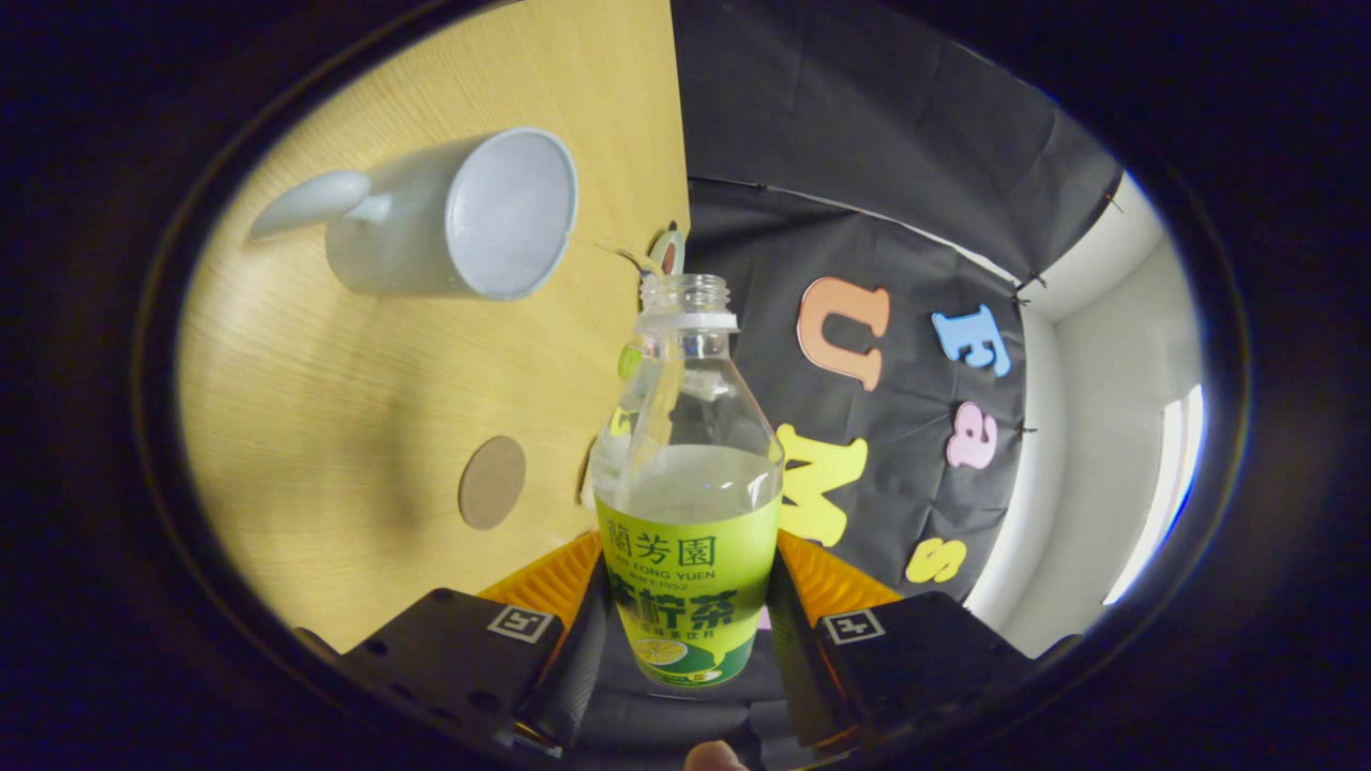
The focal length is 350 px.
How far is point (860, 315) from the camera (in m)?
0.845
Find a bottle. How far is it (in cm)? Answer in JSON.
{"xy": [688, 464], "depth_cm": 8.8}
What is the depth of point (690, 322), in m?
0.097
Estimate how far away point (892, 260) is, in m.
0.853
